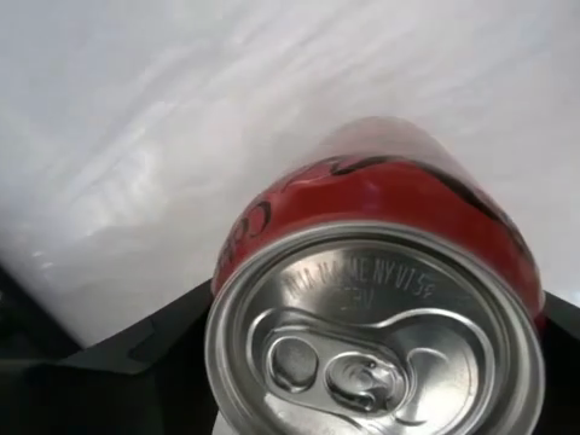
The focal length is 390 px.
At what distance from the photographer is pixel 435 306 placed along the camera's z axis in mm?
68

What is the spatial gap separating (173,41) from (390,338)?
0.191 m

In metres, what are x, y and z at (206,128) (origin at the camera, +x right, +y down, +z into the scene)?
(-0.045, -0.048, 0.215)

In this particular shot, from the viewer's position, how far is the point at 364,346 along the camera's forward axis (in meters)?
0.072

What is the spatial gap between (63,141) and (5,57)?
0.051 metres

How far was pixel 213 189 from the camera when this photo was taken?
22.4 cm

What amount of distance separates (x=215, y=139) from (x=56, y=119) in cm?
8.9

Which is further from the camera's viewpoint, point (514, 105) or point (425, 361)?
point (514, 105)

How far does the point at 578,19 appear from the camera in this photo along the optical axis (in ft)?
0.611

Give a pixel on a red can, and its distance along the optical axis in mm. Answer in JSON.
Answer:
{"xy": [389, 181], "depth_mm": 72}

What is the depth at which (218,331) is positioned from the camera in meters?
0.075

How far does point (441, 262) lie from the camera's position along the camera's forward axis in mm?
66

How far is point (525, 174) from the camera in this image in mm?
209

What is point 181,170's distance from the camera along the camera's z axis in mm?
222

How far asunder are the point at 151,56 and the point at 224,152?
6.1 centimetres

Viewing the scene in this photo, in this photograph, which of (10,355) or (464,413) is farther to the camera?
(10,355)

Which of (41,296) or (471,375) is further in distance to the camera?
(41,296)

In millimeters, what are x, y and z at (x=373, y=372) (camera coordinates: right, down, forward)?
(16, 29, 73)
